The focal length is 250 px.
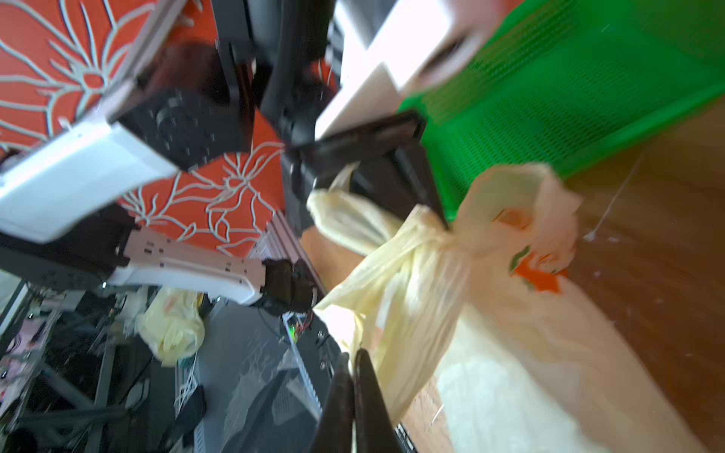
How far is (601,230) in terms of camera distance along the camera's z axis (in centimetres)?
31.2

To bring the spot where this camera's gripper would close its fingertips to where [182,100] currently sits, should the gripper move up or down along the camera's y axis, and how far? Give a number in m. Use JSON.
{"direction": "up", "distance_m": 0.122}

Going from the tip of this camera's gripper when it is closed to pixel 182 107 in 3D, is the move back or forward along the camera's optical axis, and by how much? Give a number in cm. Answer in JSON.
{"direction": "forward", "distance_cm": 6.8}

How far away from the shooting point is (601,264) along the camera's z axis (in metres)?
0.301

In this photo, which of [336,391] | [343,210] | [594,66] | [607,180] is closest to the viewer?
[336,391]

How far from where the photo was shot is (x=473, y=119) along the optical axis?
0.476 m

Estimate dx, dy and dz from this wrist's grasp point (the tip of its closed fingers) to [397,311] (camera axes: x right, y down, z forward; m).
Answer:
(0.018, -0.013, 0.018)

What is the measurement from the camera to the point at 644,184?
30.4 centimetres

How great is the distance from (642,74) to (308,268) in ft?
2.083

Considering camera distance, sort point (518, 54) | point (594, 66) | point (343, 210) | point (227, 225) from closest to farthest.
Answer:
point (343, 210), point (594, 66), point (518, 54), point (227, 225)

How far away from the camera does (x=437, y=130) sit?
505mm

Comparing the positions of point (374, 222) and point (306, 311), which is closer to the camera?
point (374, 222)

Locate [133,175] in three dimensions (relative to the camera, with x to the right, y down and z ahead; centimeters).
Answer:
(-17.4, -3.3, 19.9)

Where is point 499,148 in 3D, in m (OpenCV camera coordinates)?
(0.242, -0.114, 0.424)

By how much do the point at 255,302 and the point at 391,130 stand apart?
0.396 metres

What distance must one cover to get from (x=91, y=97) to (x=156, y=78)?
0.488 meters

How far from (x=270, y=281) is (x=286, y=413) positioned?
257 mm

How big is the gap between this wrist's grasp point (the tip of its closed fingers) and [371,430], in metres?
0.035

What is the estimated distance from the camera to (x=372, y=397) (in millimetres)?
71

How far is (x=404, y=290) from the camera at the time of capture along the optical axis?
0.114 m

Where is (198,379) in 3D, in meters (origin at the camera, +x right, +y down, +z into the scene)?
(-0.436, 0.412, 0.707)

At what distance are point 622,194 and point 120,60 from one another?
0.815 metres

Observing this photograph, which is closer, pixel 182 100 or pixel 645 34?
pixel 182 100

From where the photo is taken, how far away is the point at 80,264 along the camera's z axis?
0.273 metres

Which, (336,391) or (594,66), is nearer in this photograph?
(336,391)

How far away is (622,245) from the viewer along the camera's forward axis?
29.6cm

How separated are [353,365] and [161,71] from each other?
0.206 meters
